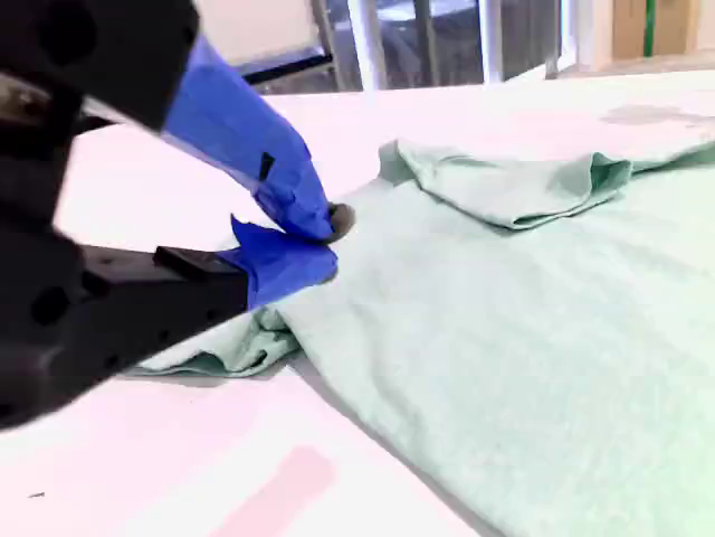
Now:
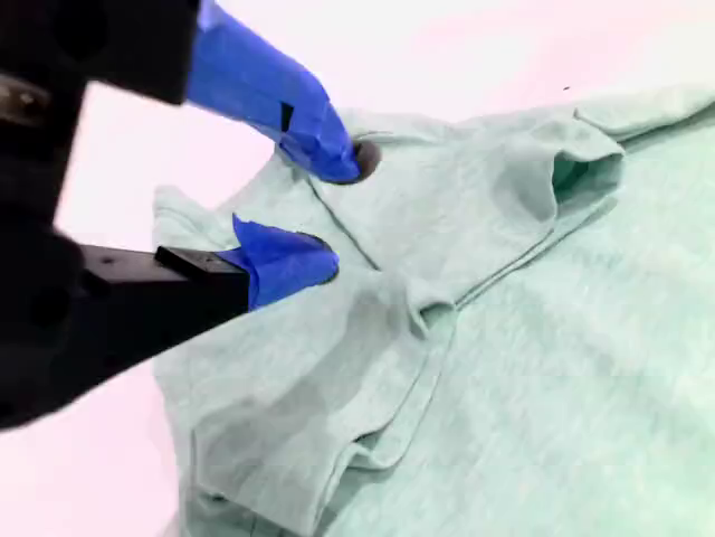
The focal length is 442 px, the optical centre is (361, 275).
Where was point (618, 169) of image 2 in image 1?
[616, 176]
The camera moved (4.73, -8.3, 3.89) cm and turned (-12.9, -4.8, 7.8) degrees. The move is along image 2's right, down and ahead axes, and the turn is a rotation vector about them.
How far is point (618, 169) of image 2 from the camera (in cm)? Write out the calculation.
Same point in image 1: (616, 176)
Lens distortion: small
With the camera's turn undone = (616, 176) rotated by (12.9, 4.8, -7.8) degrees = (670, 12)
Shift in y = 12 - 169 = -157 px
Pixels from centre = 12 - 275 = -263 px
Depth = (focal length · move down - pixels from centre · move ahead) / shift = (442 · (-8.3) - (-263) · 3.89) / (-157) = (-3668.6 - (-1023.07)) / (-157) = -2645.53 / (-157) = 16.9 cm
